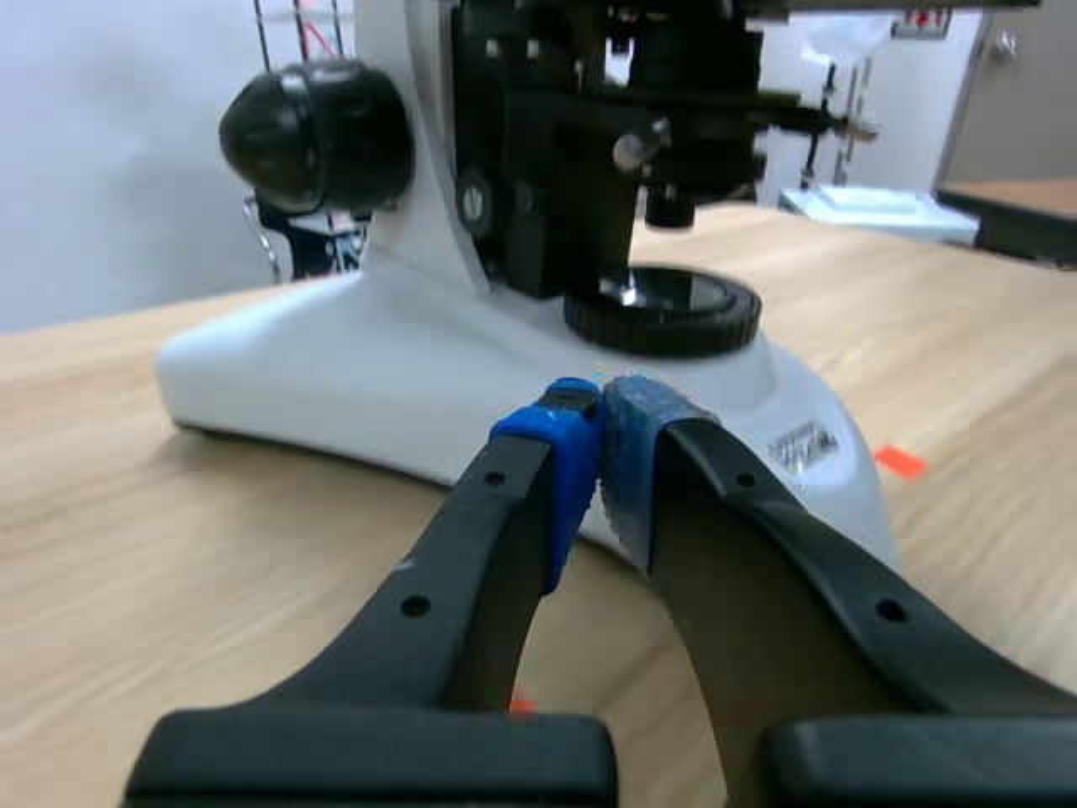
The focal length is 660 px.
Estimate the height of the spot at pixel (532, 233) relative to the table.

100 millimetres.

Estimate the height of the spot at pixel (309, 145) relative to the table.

125 millimetres.

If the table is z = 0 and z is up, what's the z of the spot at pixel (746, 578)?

99 millimetres.

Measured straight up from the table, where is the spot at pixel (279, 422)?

23 millimetres.

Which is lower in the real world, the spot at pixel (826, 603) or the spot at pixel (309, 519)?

The spot at pixel (309, 519).

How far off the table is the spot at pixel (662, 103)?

144 millimetres.

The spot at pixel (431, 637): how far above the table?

106 millimetres.

